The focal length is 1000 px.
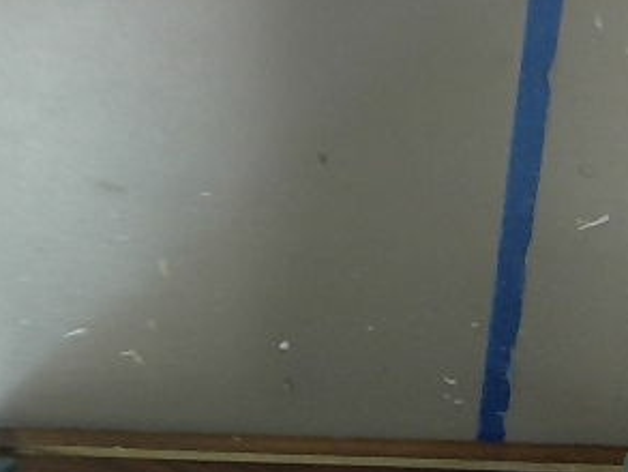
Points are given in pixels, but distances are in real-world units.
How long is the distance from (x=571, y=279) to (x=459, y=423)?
6.4 cm

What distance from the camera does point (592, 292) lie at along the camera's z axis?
33.0 cm

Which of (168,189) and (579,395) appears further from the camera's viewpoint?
(579,395)

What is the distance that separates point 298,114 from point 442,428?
121 millimetres

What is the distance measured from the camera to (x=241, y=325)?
338 mm

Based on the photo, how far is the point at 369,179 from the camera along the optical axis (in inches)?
12.53

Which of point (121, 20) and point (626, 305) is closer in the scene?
point (121, 20)

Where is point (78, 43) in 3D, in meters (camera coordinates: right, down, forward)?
(-0.073, -0.059, 0.305)

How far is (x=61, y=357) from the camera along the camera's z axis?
345 mm

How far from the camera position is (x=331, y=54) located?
0.304 m

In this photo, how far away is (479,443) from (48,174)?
17.2cm

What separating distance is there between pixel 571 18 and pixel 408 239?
83mm

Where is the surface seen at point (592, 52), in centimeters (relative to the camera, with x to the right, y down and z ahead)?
(8.2, -5.4, 30.2)

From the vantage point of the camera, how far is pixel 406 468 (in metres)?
0.339

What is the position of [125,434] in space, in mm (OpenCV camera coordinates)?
(-67, 70, 351)

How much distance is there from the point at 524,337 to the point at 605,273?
1.32 inches

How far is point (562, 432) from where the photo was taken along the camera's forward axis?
0.350m

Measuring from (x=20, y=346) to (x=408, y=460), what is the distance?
13.9cm

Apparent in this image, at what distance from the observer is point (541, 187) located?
1.042 feet

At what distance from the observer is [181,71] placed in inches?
12.08

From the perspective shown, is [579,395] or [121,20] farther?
[579,395]
